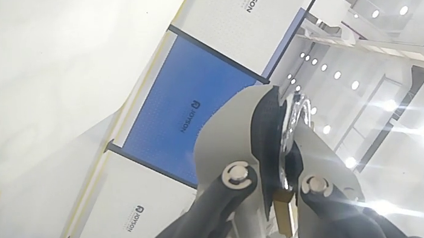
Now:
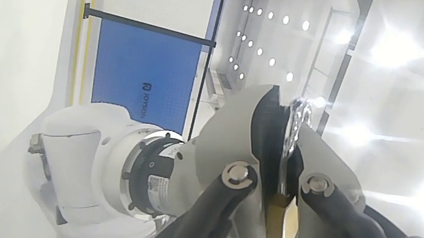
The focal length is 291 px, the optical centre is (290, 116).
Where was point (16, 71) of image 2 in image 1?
[110, 75]
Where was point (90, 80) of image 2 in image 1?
[148, 87]
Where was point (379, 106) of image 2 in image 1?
[411, 184]
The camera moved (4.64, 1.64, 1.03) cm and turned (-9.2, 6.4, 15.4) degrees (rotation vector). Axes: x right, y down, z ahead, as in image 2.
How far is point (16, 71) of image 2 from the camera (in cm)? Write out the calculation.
In image 1: (110, 75)
Lens distortion: too large to triangulate
Estimated depth ≈ 39.7 cm
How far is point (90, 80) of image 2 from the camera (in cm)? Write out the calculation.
In image 1: (148, 87)
Lens distortion: too large to triangulate
Estimated depth ≈ 287.3 cm
